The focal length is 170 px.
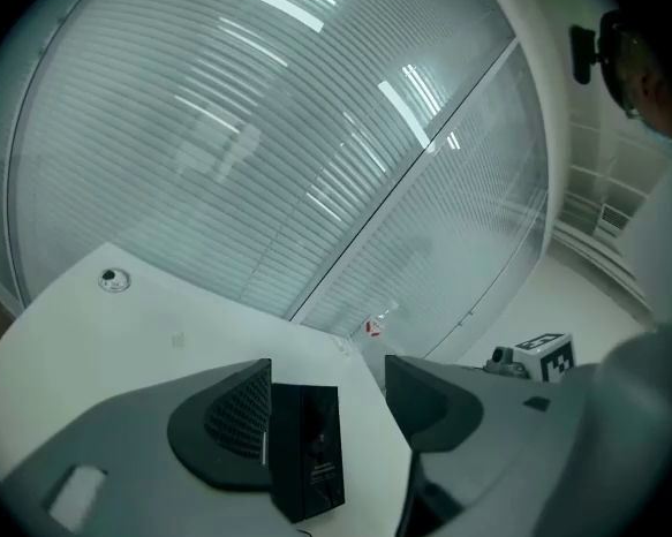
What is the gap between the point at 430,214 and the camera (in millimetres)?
531

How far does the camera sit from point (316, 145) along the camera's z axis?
1.090 ft

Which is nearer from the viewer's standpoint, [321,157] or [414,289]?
[321,157]

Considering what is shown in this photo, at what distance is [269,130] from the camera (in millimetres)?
283

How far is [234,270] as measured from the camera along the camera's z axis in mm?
396

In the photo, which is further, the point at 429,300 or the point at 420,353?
the point at 420,353

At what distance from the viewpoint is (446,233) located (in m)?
0.60

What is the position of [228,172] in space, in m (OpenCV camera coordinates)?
(-0.214, -0.198, 0.292)

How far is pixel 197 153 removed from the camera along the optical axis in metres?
0.25

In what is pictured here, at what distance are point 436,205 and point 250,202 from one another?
0.55 m

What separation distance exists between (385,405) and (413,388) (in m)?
0.54

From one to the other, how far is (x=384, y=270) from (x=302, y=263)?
0.28 m

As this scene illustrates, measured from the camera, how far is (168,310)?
0.24 meters

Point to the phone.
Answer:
(307, 447)

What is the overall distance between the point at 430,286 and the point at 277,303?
0.63 metres

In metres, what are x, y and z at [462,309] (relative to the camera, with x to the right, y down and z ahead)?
(0.818, 0.255, 0.974)

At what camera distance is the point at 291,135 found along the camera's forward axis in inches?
11.95

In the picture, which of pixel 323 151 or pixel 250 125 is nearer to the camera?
pixel 250 125
